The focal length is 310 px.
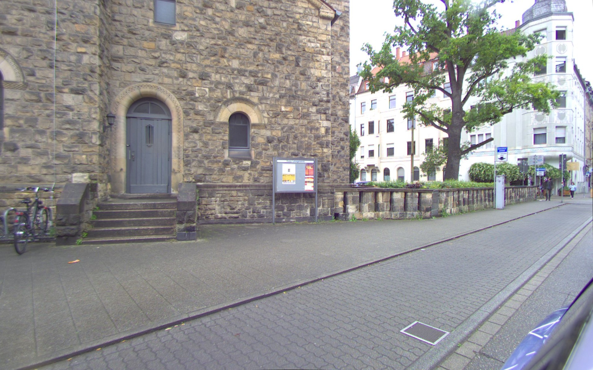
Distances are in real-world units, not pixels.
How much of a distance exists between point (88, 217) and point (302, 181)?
5680 mm

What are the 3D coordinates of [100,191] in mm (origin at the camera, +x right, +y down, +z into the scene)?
(-4790, 245, 7631)

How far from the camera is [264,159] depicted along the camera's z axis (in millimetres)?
9712

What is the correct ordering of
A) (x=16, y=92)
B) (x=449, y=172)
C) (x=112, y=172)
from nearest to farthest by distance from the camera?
(x=16, y=92) → (x=112, y=172) → (x=449, y=172)

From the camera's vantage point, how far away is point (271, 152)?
972cm

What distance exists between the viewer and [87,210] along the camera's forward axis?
6750 mm

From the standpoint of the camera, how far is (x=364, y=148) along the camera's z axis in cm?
5072

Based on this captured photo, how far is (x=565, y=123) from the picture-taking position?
105 feet

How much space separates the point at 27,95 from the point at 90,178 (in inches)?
86.0

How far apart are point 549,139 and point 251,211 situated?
3716 cm

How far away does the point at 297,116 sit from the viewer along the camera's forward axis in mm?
9966

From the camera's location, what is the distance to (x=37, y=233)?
651cm

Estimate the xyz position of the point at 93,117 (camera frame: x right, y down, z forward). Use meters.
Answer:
(-4.78, -1.47, 7.35)

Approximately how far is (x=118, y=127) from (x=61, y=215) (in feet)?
10.4

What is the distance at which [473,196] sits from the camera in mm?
14637

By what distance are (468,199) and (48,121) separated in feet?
51.0

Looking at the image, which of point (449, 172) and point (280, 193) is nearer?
point (280, 193)

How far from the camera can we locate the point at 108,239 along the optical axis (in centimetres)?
635

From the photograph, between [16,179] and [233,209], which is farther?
[233,209]

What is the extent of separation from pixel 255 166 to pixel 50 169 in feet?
16.6

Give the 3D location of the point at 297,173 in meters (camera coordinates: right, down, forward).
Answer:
(0.16, -0.25, 9.63)

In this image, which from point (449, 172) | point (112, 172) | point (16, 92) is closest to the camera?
point (16, 92)

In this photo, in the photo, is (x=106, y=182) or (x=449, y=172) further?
(x=449, y=172)
